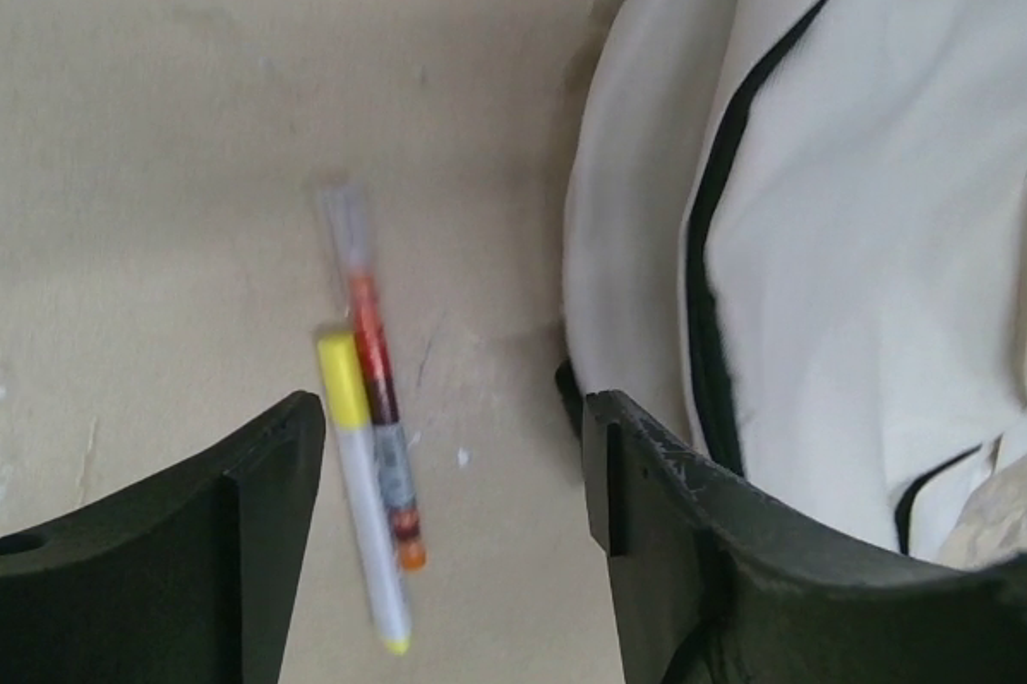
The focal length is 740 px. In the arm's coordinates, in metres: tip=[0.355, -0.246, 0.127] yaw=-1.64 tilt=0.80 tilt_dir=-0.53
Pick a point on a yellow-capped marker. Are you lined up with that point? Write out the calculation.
Yellow-capped marker: at (347, 396)
Where the gripper would land if lowered vertically: (341, 316)
Offset right in the picture ~ 0.000 m
Offset up in the picture ~ -0.027 m
Picture right, in the arm's axes = (cos(yaw), sin(yaw)) = (cos(-1.64), sin(-1.64)) = (-0.069, -0.998)
Picture up, in the arm's axes = (-sin(yaw), cos(yaw)) = (0.998, -0.069)
Move = offset right * picture right + offset up * picture up = 0.000 * (-0.069, -0.998) + (-0.027) * (0.998, -0.069) = (-0.027, 0.002) m
Target = tip + move = (0.355, -0.246) + (-0.027, 0.002) = (0.328, -0.244) m
Length of the move = sqrt((-0.027)**2 + 0.002**2) = 0.027 m
Lined up (within 0.02 m)? 0.027 >= 0.02, so no
